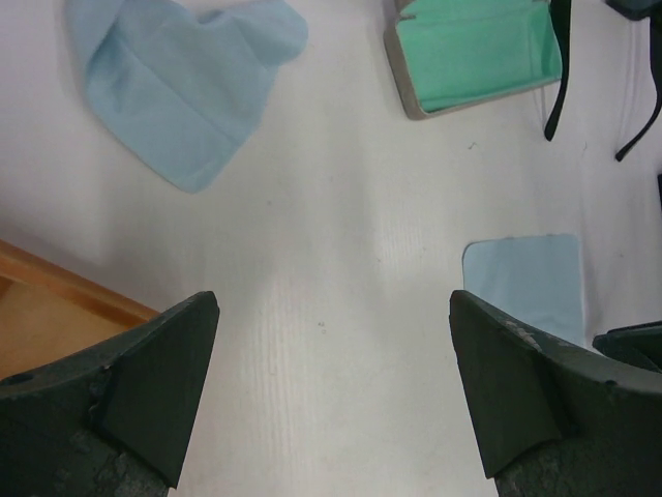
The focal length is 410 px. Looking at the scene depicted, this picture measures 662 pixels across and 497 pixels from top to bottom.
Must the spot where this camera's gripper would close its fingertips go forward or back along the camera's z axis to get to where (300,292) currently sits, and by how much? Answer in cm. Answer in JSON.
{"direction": "forward", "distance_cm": 9.6}

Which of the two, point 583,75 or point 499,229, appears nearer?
point 499,229

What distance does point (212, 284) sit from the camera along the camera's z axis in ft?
0.73

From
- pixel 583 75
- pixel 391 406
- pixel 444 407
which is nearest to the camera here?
pixel 391 406

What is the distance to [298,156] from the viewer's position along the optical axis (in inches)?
9.64

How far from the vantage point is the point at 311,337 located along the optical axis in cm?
24.9

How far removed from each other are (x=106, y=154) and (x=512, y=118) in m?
0.29

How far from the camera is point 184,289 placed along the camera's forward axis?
21.7 centimetres

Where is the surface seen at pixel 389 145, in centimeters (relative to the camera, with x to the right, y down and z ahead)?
(3.5, -6.9, 27.4)

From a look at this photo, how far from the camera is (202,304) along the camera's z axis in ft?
0.43

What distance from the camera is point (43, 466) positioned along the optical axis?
0.06 meters

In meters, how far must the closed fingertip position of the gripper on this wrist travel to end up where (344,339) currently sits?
0.12

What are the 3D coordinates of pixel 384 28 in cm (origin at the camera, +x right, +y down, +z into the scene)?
(3.2, -14.9, 27.2)

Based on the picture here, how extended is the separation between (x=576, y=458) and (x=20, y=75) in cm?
25.0

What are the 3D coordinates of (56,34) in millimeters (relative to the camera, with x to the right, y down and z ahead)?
(-134, -102, 191)

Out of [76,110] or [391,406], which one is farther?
[391,406]

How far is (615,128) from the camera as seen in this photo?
1.275 ft

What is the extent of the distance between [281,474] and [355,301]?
0.369 ft

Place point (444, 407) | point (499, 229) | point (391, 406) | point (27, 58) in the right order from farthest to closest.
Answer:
point (499, 229) → point (444, 407) → point (391, 406) → point (27, 58)

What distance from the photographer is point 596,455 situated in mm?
65

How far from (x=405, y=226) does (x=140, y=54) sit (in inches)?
7.27

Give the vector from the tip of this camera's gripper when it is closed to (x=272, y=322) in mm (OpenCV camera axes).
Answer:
(-36, 25, 89)

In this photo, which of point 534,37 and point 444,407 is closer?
point 444,407

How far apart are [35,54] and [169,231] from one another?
3.96 inches

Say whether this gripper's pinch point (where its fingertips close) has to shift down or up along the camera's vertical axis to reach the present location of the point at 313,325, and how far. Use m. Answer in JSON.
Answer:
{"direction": "down", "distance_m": 0.029}

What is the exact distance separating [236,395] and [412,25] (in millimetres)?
261

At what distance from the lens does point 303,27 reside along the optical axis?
24.3 centimetres
